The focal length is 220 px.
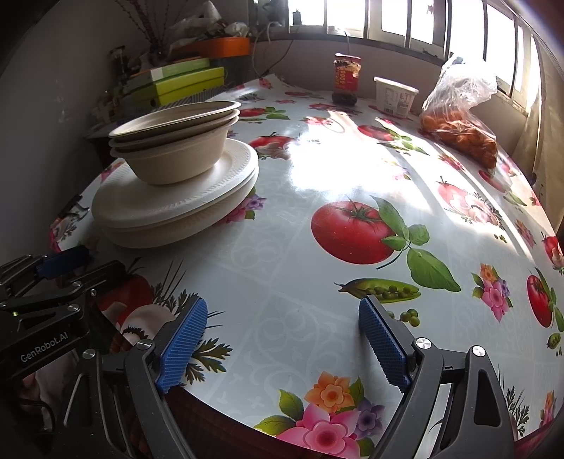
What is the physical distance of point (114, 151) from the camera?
0.133 metres

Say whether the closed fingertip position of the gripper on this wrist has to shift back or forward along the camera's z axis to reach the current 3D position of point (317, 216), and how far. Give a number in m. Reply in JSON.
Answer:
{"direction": "forward", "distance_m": 0.043}

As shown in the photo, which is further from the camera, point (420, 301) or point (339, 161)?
point (339, 161)

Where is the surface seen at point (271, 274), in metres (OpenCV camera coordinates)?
(-0.006, 0.022, 0.137)

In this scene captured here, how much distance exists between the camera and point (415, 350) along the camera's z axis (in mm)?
64

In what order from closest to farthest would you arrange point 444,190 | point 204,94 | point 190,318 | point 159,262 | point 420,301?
1. point 190,318
2. point 420,301
3. point 159,262
4. point 444,190
5. point 204,94

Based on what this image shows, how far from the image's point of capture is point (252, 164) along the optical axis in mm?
185

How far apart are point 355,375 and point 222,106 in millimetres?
262

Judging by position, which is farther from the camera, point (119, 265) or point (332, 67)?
point (332, 67)

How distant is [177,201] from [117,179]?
0.368 ft

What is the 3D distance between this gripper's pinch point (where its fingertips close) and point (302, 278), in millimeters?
18

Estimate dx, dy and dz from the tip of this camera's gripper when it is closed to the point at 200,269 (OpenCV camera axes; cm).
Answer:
(-5.6, -1.6, 1.1)

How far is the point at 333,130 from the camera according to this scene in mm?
308

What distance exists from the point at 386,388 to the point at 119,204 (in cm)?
24.6

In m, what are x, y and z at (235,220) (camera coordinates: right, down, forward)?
(-0.037, -0.016, 0.171)

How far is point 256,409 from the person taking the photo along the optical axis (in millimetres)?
82

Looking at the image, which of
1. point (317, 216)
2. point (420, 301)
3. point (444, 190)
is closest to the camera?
point (420, 301)

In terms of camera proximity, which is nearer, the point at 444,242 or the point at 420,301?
the point at 420,301

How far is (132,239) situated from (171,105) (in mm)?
512

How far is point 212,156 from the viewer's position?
0.584ft

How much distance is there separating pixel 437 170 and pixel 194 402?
1.174ft

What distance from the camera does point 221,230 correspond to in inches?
6.44

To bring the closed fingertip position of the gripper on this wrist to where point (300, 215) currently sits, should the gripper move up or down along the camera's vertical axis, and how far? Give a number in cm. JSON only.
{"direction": "up", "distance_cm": 5.6}

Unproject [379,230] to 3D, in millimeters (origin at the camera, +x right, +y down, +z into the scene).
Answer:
(79, -7, 161)

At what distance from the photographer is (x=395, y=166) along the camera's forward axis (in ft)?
0.770

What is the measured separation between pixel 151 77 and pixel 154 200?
0.503 metres

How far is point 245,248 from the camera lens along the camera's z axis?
15.2 cm
